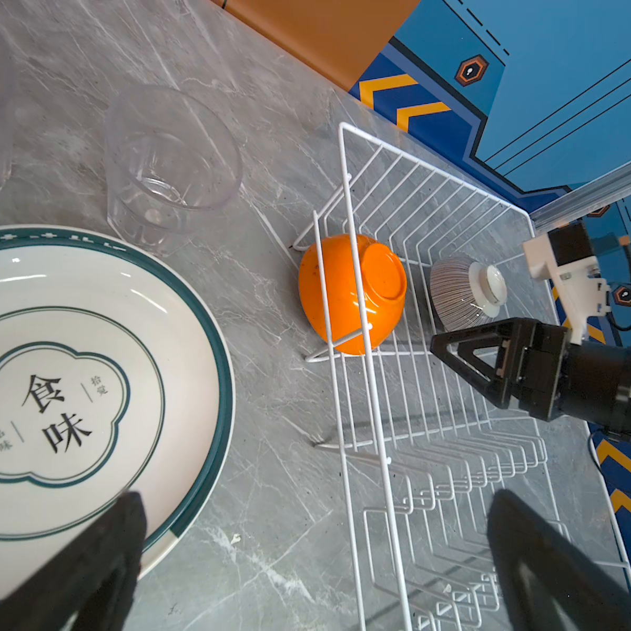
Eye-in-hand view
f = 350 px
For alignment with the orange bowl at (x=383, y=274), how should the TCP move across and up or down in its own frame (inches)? You'd move 2.3 inches to the right and 1.0 inches down.
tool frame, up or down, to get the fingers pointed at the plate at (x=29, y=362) In the gripper's frame, pointing straight at the plate at (x=29, y=362) requires the gripper to move down.
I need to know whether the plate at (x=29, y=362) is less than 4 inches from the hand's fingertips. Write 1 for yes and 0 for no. 0
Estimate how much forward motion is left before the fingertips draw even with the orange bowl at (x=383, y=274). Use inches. Around 9.0 inches forward.
